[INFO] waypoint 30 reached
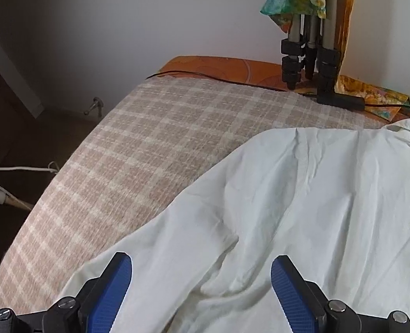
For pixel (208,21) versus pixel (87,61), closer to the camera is pixel (208,21).
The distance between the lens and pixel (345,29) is 21.7 cm.
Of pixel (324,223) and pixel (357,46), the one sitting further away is pixel (357,46).
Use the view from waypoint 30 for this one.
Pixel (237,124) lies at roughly 29.1 cm from the camera.
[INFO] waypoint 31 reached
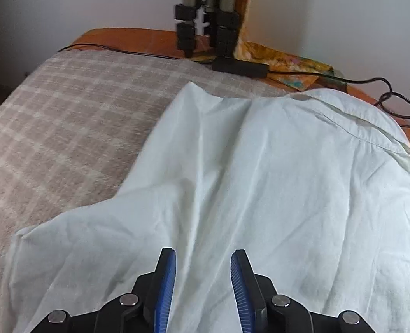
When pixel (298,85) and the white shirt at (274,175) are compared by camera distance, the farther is pixel (298,85).
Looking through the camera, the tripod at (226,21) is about 23.9 cm away.
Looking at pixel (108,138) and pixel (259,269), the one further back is pixel (108,138).
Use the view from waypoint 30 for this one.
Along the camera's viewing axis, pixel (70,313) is 6.1 cm out.
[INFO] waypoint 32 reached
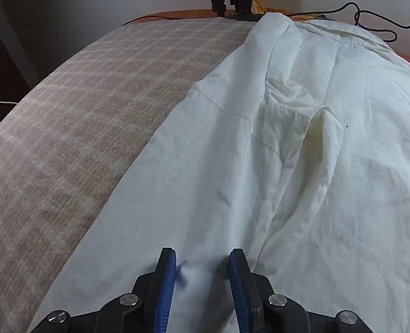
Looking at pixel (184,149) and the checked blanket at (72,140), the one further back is the checked blanket at (72,140).
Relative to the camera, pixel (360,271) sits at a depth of 10.1 cm.
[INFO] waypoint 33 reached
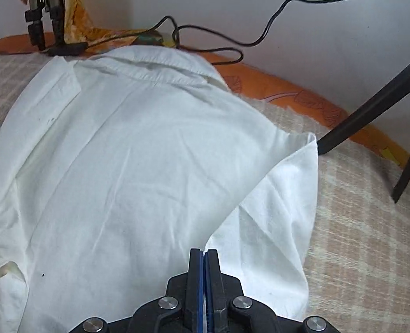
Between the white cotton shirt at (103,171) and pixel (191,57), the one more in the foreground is the white cotton shirt at (103,171).
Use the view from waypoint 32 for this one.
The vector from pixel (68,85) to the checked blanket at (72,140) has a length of 16.0 cm.
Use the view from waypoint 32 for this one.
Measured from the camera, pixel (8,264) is 14.1 cm away.
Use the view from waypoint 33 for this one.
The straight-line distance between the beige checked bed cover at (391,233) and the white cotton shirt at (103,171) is 27.5 cm.
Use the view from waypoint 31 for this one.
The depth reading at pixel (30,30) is 46.0 cm.
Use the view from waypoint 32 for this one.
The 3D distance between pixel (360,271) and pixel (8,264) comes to 26.2 cm.
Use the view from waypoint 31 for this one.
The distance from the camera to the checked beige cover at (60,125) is 23.7 cm.
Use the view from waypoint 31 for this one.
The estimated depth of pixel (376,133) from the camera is 21.1 cm.
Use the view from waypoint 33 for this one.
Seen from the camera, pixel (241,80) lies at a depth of 27.2 cm.
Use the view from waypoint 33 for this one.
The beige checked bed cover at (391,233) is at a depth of 18.3 cm.
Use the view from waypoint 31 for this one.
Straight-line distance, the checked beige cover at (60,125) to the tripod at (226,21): 22.4 cm.
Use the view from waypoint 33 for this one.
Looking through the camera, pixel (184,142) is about 18.9 cm away.
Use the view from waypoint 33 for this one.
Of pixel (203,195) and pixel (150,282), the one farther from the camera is pixel (203,195).
